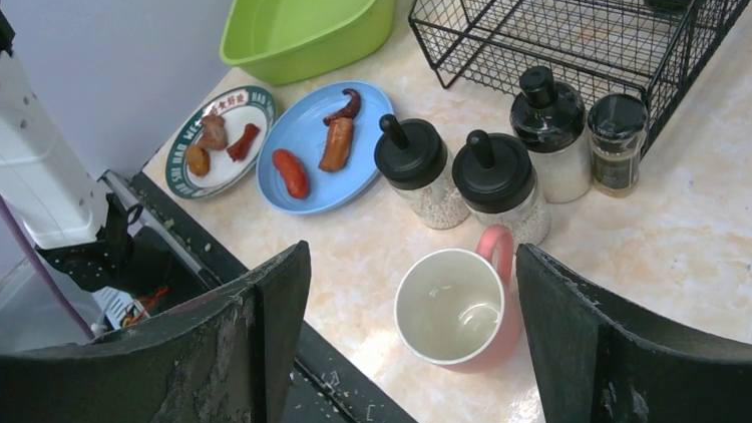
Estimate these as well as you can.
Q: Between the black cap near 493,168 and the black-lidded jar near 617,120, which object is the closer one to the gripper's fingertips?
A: the black cap
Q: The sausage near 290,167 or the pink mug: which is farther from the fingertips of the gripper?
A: the sausage
